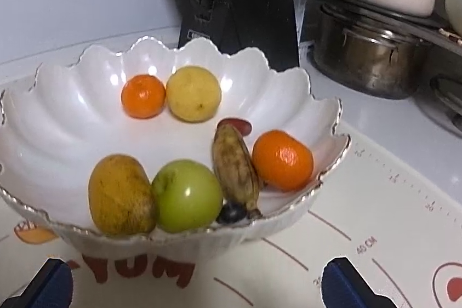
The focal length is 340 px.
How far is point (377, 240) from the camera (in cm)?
23.9
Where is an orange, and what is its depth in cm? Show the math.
Location: (282, 160)
Endpoints: (267, 186), (296, 139)
Apparent size = sqrt((296 - 267)^2 + (186 - 139)^2) = 55 px
Physical size: about 3.9 cm
Distance from the camera = focal length * physical size / apparent size = 340 * 3.9 / 55 = 24.1 cm
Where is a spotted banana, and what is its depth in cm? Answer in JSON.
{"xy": [236, 169], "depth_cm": 24.9}
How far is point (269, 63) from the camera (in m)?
0.435
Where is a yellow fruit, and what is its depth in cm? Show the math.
Location: (193, 93)
Endpoints: (194, 65), (194, 123)
Apparent size = 123 - 65 = 58 px
Physical size: about 5.7 cm
Distance from the camera = focal length * physical size / apparent size = 340 * 5.7 / 58 = 33.4 cm
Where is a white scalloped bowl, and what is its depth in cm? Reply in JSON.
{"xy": [39, 129], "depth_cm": 28.3}
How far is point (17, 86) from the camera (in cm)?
36.2
